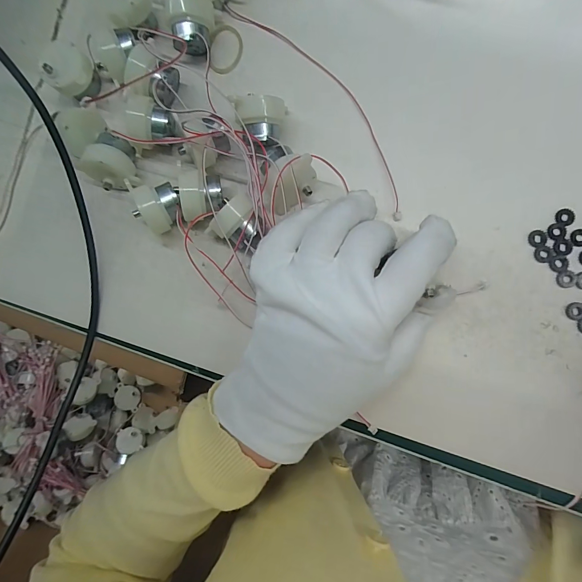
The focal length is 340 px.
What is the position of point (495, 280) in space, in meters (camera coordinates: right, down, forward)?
(0.129, -0.007, 0.215)

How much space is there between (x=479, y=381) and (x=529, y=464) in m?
0.06

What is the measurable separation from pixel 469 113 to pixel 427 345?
15.2cm

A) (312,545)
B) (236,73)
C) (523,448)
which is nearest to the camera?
(312,545)

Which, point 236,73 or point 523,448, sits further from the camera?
point 236,73

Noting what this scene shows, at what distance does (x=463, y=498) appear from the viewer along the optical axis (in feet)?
0.76

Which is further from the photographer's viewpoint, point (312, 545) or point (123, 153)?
point (123, 153)

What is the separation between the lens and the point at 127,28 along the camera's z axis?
0.23 metres

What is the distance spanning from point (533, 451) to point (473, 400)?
0.154 feet

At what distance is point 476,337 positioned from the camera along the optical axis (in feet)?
0.71

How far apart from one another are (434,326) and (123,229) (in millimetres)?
229

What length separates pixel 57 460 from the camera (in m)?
0.41

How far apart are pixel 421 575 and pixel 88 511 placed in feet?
0.74

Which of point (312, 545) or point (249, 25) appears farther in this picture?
point (249, 25)

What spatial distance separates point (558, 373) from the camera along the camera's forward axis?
0.21 meters

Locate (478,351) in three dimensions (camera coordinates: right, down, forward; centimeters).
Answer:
(11.8, 3.8, 21.5)

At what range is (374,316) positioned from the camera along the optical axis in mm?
172

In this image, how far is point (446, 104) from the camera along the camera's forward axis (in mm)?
223

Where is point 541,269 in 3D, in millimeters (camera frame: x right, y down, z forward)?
(155, -13, 212)

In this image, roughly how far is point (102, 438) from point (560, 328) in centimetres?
50.3

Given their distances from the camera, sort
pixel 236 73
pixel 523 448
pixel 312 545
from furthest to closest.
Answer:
pixel 236 73, pixel 523 448, pixel 312 545

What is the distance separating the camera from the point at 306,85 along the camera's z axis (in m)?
0.23

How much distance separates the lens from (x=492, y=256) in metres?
0.22
